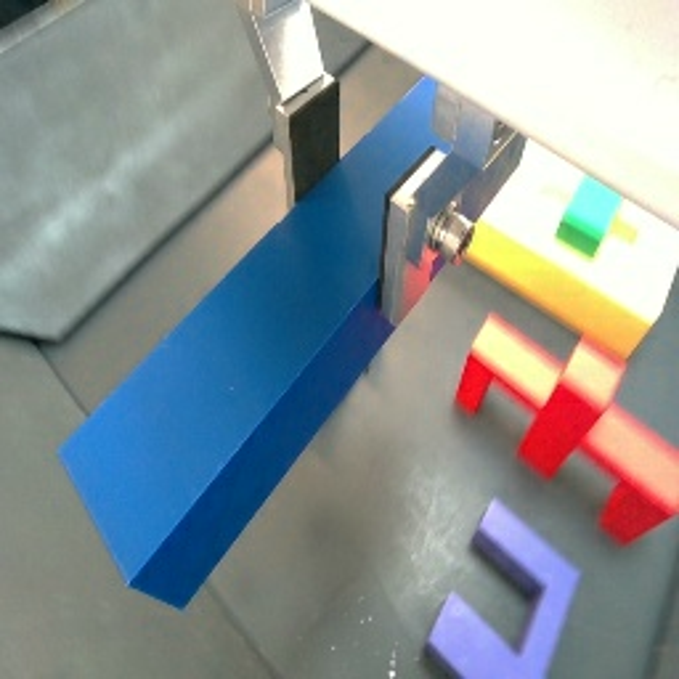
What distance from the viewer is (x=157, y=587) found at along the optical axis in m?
0.099

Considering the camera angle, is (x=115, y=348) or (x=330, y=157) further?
(x=115, y=348)

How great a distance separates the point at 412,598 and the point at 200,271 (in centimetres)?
33.3

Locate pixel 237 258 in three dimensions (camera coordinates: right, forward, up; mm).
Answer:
(-109, 476, 70)

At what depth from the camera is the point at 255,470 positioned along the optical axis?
112mm

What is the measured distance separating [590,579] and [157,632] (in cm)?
31.8

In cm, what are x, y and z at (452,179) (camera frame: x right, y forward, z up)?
(3.2, 10.8, 3.2)

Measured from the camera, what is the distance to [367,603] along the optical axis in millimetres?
315

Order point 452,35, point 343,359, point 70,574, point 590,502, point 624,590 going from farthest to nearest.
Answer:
point 590,502, point 624,590, point 70,574, point 343,359, point 452,35

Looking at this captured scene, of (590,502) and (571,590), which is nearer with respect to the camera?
(571,590)

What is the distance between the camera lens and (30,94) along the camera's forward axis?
16.82 inches

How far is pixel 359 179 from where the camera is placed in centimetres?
14.1

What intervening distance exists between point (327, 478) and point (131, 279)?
0.288 meters

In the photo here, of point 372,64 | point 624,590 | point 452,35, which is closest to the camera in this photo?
point 452,35

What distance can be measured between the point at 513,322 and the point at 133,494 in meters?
0.398

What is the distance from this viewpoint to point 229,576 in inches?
12.91

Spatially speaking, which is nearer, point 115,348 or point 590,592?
point 590,592

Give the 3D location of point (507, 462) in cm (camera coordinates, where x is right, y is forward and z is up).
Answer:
(15.2, 35.7, -8.0)

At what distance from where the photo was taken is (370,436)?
0.374 meters

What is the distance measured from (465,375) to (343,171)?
0.247 meters

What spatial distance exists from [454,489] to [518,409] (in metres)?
0.086

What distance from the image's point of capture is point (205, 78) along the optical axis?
1.703 ft

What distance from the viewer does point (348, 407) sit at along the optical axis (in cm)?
38.7
